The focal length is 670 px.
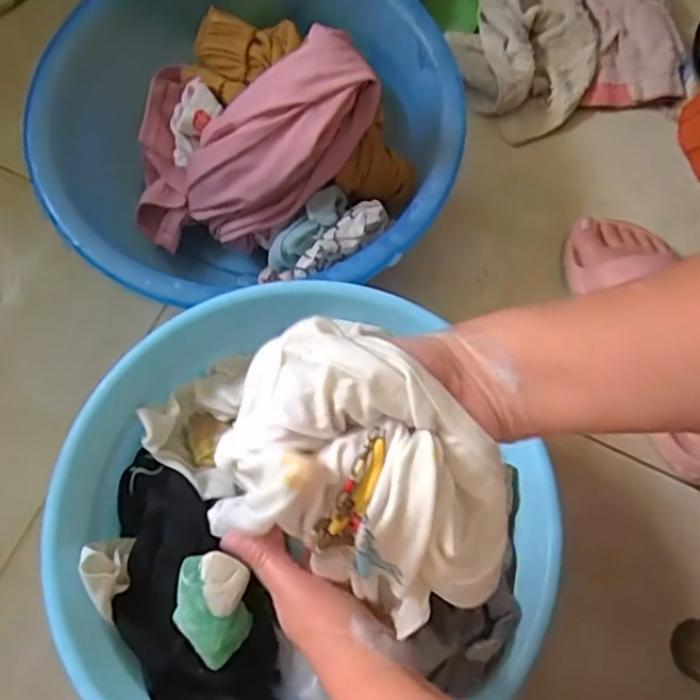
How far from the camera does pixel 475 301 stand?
640mm

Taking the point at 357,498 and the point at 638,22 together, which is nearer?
the point at 357,498

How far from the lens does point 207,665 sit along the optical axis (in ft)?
1.490

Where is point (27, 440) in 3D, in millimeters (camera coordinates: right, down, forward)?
(-290, 82, 604)

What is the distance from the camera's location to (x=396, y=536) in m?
0.277

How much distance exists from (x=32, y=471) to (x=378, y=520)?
44.4cm

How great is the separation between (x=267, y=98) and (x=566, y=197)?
1.134ft

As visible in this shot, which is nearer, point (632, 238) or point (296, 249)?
point (296, 249)

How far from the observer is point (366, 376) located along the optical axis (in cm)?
27.8

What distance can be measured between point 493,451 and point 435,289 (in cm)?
36.8

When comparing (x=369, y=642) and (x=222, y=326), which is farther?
(x=222, y=326)

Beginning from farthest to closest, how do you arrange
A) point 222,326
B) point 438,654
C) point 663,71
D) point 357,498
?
point 663,71, point 222,326, point 438,654, point 357,498

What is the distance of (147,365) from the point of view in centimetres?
50.8

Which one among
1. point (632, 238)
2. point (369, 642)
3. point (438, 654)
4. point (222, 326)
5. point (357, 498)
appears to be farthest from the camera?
point (632, 238)

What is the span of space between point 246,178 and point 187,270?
141 millimetres

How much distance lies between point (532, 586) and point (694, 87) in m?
0.575

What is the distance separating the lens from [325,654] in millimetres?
349

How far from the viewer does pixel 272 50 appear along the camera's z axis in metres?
0.607

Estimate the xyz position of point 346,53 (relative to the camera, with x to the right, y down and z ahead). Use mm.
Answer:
(-3, -223, 507)

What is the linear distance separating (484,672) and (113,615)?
255 mm

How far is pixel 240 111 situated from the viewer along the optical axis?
52.8cm

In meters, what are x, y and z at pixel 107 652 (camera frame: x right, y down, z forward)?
(-0.161, 0.201, 0.447)

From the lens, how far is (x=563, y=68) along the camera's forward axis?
72.1 cm
